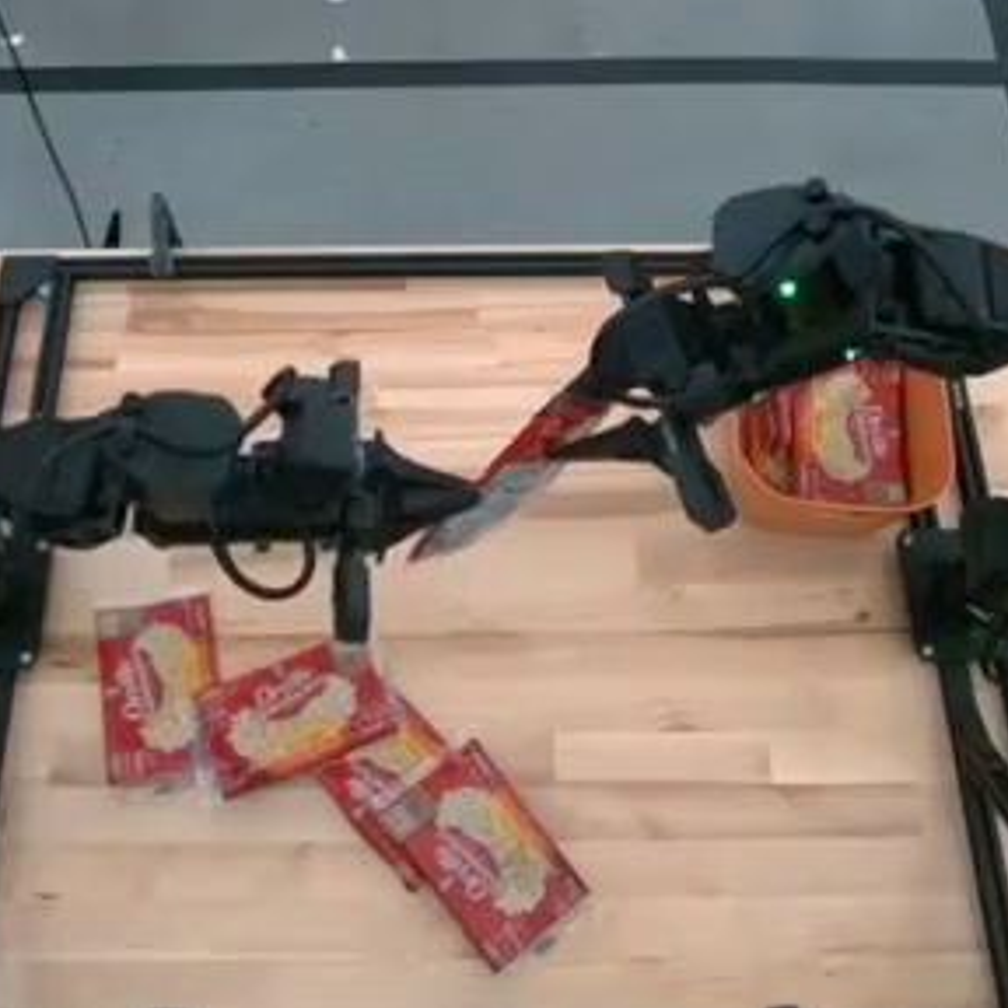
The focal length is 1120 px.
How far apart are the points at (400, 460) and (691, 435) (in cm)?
18.2
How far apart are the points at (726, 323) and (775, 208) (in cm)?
8.8
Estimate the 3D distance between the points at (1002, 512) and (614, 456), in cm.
39.8
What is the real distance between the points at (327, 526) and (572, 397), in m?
0.174
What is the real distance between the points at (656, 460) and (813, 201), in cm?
17.6
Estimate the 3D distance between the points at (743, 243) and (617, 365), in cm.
13.3
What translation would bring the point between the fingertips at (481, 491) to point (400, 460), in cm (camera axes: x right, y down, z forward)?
-5.1, -2.1, -0.9
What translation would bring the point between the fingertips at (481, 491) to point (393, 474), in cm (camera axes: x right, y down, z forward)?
-5.6, -1.2, -1.4
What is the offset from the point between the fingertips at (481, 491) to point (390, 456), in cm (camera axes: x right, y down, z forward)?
-5.8, -2.3, -1.5
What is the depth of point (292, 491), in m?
0.653
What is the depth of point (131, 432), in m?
0.608
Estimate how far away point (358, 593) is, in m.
0.641
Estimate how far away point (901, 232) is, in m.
0.629
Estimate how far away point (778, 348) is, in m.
0.642
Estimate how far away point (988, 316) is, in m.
0.598
